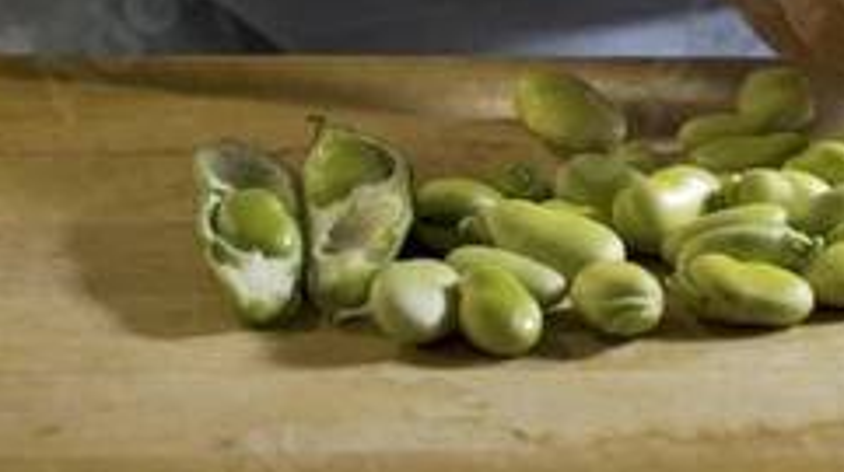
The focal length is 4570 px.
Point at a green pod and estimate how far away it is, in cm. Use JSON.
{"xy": [351, 215], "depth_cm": 125.6}
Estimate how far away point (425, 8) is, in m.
1.442
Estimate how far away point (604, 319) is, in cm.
120.0
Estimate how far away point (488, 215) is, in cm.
125.1
